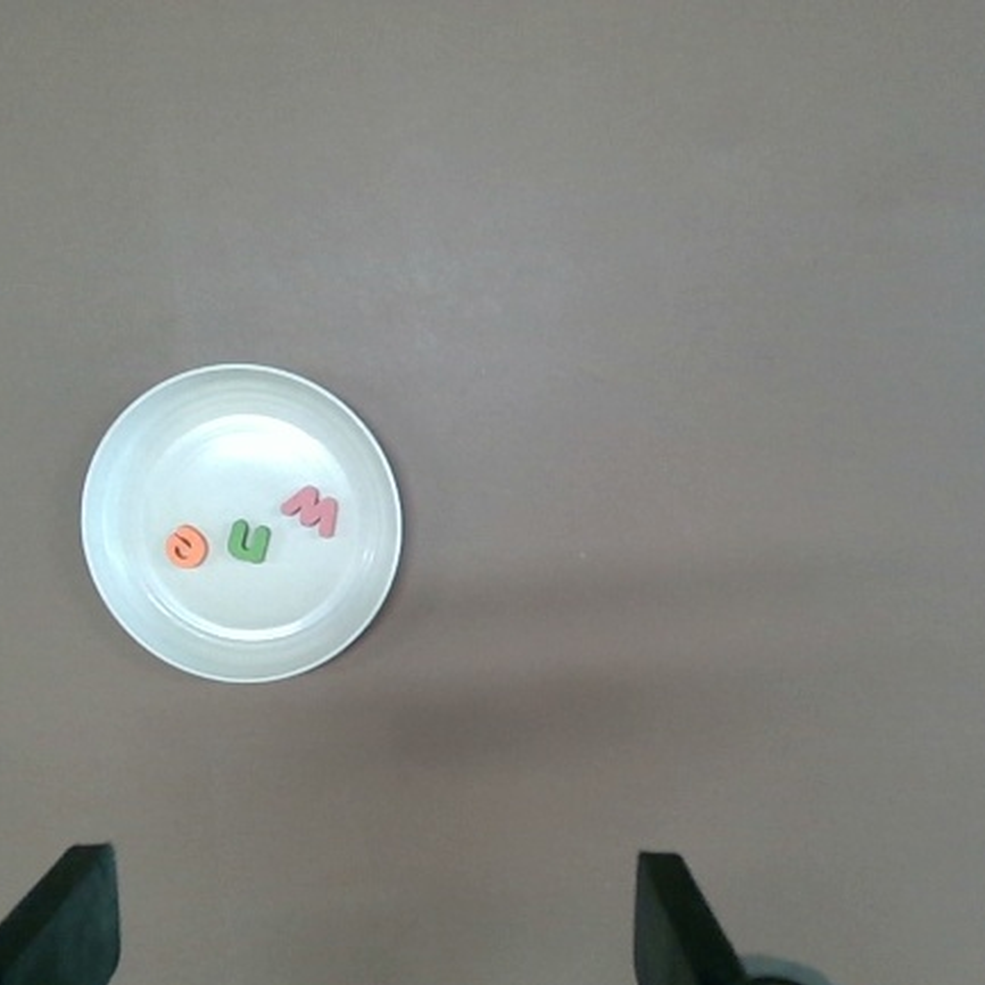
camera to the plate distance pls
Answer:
0.560 metres
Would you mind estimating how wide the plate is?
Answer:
0.198 metres
